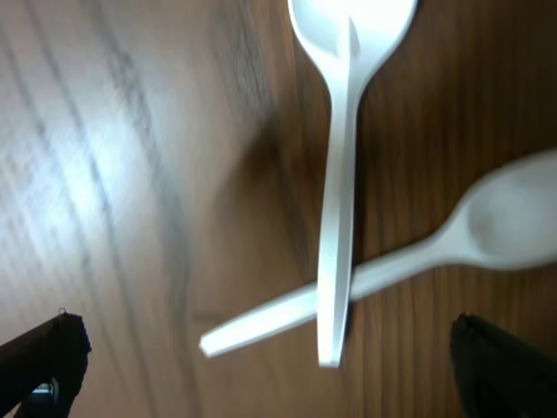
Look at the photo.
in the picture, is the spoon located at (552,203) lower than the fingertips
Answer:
No.
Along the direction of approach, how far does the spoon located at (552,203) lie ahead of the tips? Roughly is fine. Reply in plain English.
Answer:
The forward offset of the spoon located at (552,203) from the gripper's fingertips along the gripper's axis is 49mm.
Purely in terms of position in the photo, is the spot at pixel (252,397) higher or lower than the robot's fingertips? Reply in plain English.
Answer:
In the photo, the spot at pixel (252,397) appears lower than the robot's fingertips.
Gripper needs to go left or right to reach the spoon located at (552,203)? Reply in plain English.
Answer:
The side of the gripper that the spoon located at (552,203) is on is the right.
